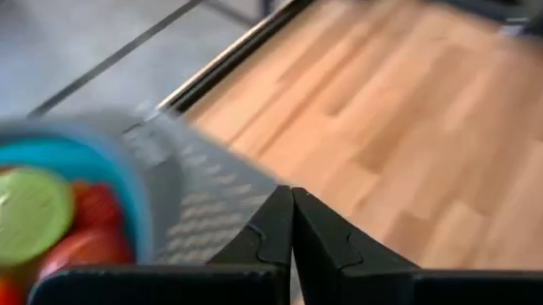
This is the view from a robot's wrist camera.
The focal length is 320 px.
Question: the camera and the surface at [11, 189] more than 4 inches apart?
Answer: yes

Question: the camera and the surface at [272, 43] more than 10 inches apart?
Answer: yes

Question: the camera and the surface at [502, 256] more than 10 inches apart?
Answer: yes

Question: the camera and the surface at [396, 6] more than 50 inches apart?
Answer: no

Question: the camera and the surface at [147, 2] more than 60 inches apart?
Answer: yes

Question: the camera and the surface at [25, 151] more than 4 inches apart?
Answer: yes

